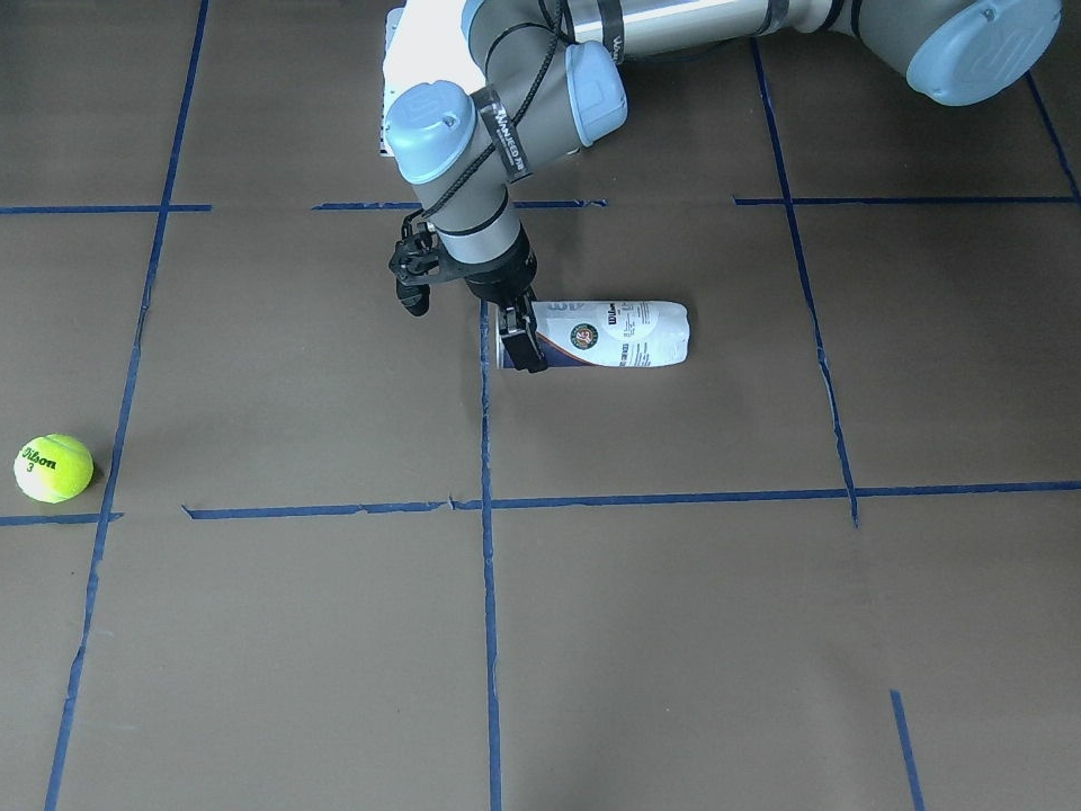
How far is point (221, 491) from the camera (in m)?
0.824
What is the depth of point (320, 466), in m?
0.842
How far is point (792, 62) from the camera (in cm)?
112.6
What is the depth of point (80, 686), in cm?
74.5
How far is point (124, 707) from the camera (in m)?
0.738
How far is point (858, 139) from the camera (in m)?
1.066
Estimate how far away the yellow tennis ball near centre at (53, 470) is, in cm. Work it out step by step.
Physical span ≈ 7.1 cm
Opposite edges: (53, 435), (53, 504)
Apparent span = 504 − 435 = 69 px
Focal length ≈ 780 px
Distance = focal length × physical span ÷ apparent span = 780 × 7.1 ÷ 69 = 80.3 cm
